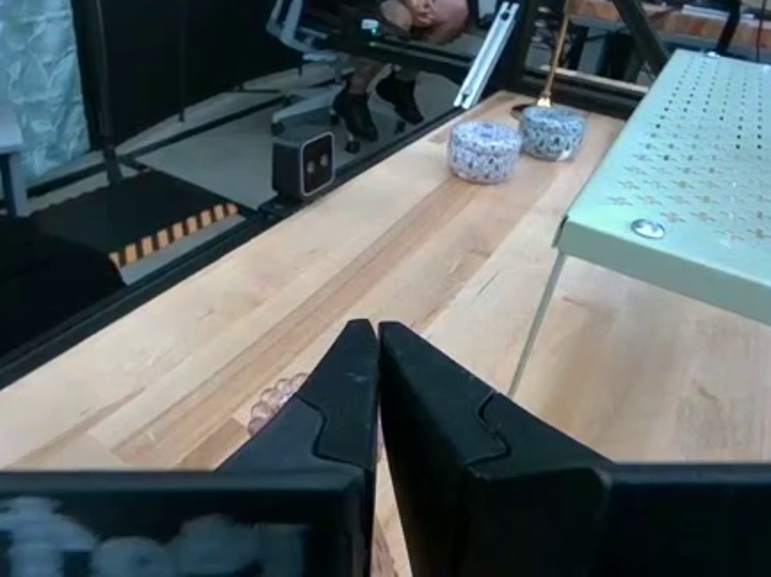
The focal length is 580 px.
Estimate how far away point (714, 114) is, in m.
0.265
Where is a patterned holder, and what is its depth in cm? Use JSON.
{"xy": [483, 141], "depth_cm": 49.0}
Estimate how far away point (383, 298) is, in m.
0.358
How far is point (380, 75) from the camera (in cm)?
269.3
